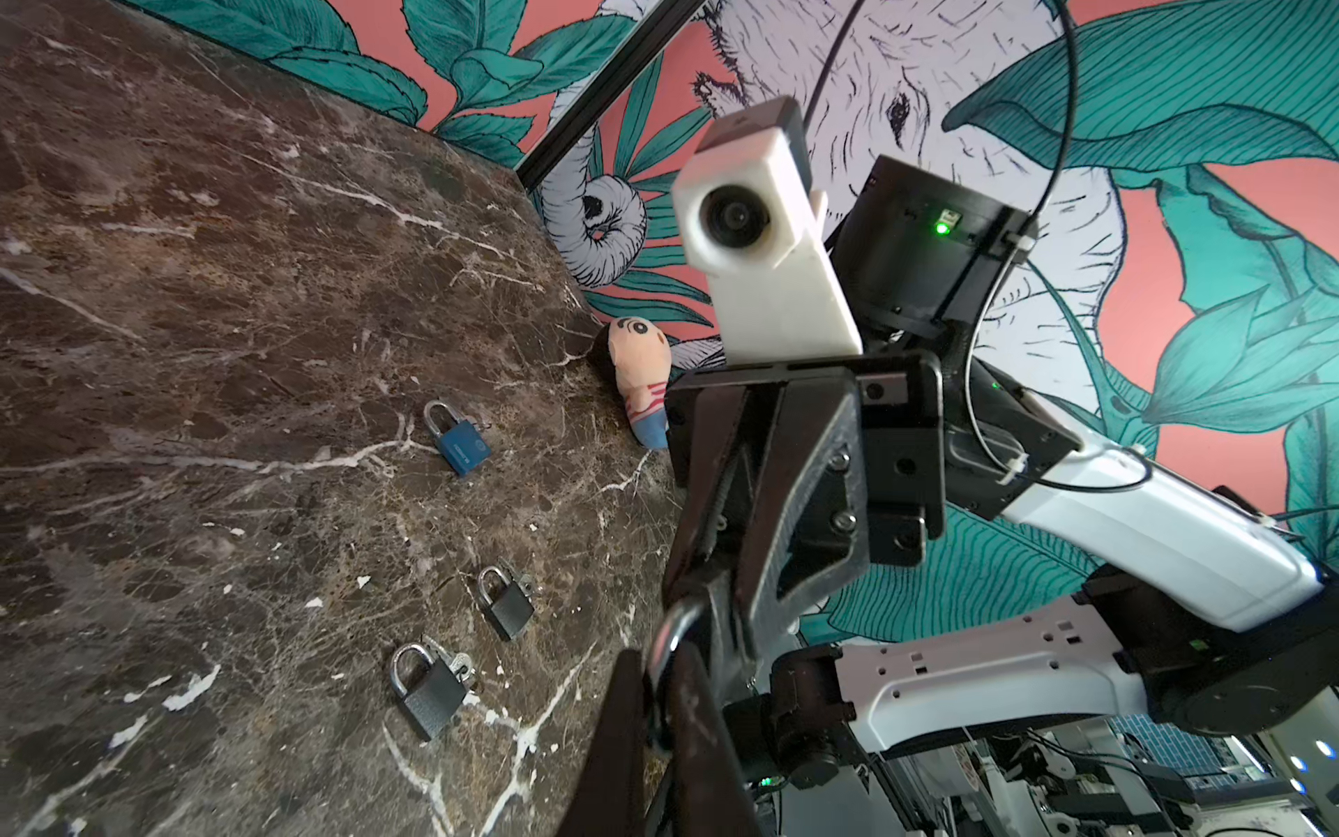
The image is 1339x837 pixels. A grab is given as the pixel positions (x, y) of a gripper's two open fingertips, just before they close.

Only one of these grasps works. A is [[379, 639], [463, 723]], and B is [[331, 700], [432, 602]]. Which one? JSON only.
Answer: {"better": "A", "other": "slips"}

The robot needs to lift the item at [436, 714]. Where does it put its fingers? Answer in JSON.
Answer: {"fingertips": [[383, 725], [450, 653]]}

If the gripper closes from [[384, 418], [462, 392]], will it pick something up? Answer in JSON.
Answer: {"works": false, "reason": "slips"}

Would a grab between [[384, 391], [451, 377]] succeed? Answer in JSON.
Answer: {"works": false, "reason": "misses"}

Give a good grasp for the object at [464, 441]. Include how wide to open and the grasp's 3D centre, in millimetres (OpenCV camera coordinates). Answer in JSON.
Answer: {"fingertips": [[420, 469], [489, 432]], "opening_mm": 83, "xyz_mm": [-167, 36, 398]}

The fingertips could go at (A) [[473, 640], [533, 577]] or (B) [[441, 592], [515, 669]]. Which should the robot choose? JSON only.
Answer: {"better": "A", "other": "slips"}

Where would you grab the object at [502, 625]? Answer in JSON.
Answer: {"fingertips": [[474, 625], [524, 575]]}

